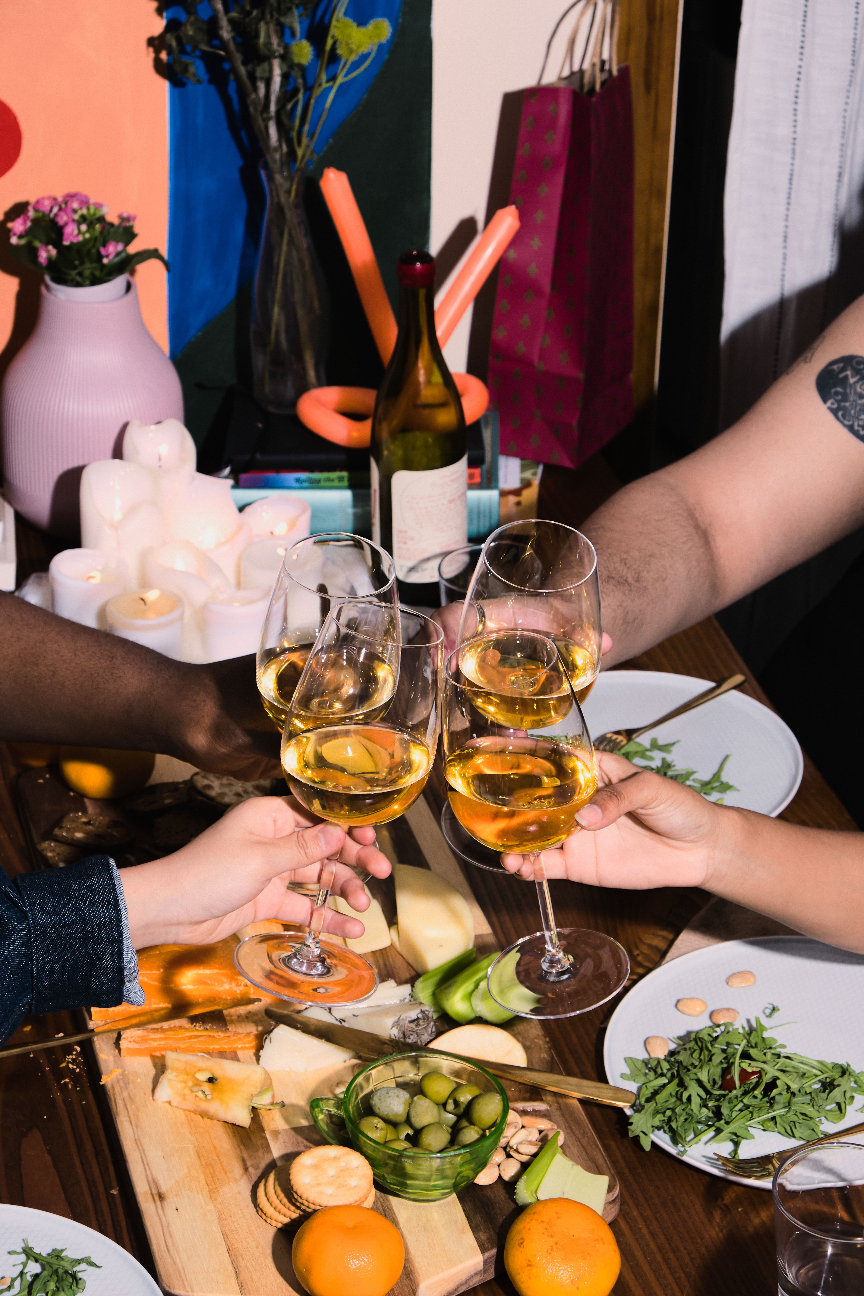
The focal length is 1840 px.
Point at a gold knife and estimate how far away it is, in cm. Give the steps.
Location: (503, 1071)
Opposite edges: (264, 1011), (635, 1099)
Apparent span = sqrt((635 - 264)**2 + (1099 - 1011)**2) = 381 px
Actual span ~ 22.3 cm
Distance = focal length * actual span / apparent span = 1840 * 22.3 / 381 = 107.7 cm
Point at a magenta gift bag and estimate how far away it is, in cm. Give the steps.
Location: (566, 278)
Opposite edges: (555, 460), (578, 91)
Apparent span = sqrt((578 - 555)**2 + (460 - 91)**2) = 370 px
Actual span ~ 32.5 cm
Distance = focal length * actual span / apparent span = 1840 * 32.5 / 370 = 161.6 cm
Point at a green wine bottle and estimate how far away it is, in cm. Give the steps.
Location: (417, 443)
Opposite edges: (415, 252), (422, 604)
Apparent span = sqrt((422 - 415)**2 + (604 - 252)**2) = 352 px
Actual span ~ 27.5 cm
Distance = focal length * actual span / apparent span = 1840 * 27.5 / 352 = 143.8 cm
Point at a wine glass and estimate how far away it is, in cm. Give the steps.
Location: (351, 770)
Opposite edges: (297, 999), (390, 607)
Apparent span = sqrt((390 - 297)**2 + (999 - 607)**2) = 403 px
Actual span ~ 22.9 cm
Distance = focal length * actual span / apparent span = 1840 * 22.9 / 403 = 104.6 cm
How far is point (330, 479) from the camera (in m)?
1.499
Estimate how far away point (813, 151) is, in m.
1.643
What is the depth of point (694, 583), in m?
1.417
